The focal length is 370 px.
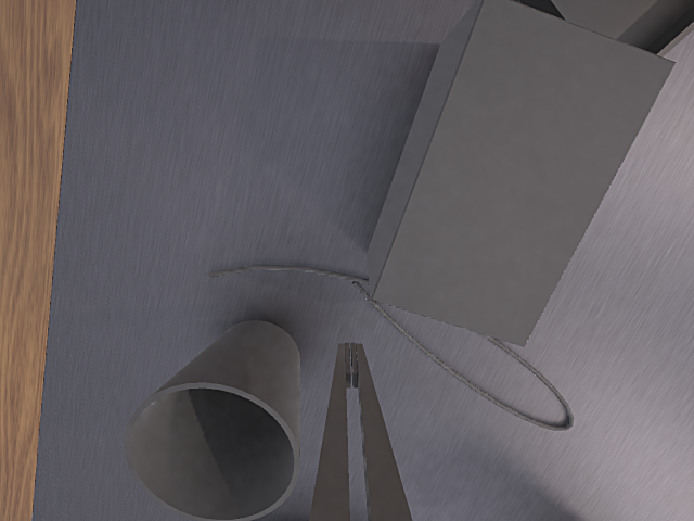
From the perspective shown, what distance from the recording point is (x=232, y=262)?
0.25 m

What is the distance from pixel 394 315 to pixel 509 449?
149 millimetres

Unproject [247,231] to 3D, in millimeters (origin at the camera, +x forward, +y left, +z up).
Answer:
(246, 66, 19)

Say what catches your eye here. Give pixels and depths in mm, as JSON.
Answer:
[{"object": "cup", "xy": [222, 431], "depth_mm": 246}, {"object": "box", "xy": [506, 166], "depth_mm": 155}]

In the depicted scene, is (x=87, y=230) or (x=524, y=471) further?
(x=524, y=471)

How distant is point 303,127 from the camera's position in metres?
0.23

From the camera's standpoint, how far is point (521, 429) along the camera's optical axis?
288 millimetres

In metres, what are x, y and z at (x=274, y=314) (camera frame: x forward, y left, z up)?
(0.264, 0.051, -0.038)

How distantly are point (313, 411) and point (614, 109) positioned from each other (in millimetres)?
261

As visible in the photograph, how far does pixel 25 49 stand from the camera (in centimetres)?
79.1

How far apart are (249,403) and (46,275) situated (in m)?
0.97

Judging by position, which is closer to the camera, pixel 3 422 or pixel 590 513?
pixel 590 513

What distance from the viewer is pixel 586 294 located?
25.3 centimetres

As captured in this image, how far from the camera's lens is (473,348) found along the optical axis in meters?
0.27

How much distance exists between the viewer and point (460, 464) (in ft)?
0.98

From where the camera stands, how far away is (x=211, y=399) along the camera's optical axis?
0.840 feet

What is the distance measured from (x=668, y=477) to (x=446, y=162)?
33.5cm
